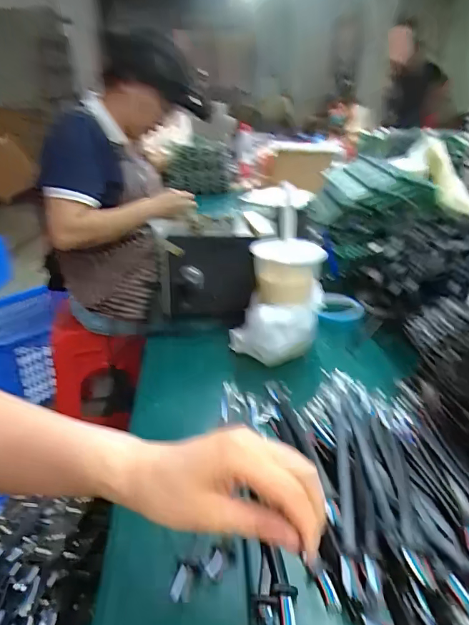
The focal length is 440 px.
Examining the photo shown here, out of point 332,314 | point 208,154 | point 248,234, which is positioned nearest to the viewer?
point 248,234

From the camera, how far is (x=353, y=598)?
293mm

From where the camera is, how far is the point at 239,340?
1.919 feet

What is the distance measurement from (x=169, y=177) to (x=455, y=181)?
914mm

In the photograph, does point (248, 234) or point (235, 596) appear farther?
point (248, 234)

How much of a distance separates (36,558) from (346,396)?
1.784 feet

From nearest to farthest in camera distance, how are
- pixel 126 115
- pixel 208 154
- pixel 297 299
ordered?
pixel 297 299
pixel 126 115
pixel 208 154

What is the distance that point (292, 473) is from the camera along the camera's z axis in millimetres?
257

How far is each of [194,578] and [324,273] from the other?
54.4 centimetres

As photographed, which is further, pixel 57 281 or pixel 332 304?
pixel 57 281

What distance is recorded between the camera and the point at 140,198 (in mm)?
1034

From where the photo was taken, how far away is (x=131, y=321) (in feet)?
3.688

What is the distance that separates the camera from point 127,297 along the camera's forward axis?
1.097 meters

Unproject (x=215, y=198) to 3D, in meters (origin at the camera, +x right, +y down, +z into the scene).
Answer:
(-0.063, -0.380, 1.475)

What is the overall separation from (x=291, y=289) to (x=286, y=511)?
13.71 inches

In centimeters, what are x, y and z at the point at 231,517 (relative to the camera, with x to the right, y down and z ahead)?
(-0.2, 11.7, 25.2)

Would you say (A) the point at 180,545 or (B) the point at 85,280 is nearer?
(A) the point at 180,545

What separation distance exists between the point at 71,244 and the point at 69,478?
0.780m

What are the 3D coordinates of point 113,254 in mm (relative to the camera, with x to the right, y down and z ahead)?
(-294, -141, 1073)

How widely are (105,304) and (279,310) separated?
719 millimetres

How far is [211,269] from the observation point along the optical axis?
0.658 metres

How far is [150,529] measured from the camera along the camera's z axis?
335 millimetres

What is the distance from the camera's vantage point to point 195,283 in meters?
0.644
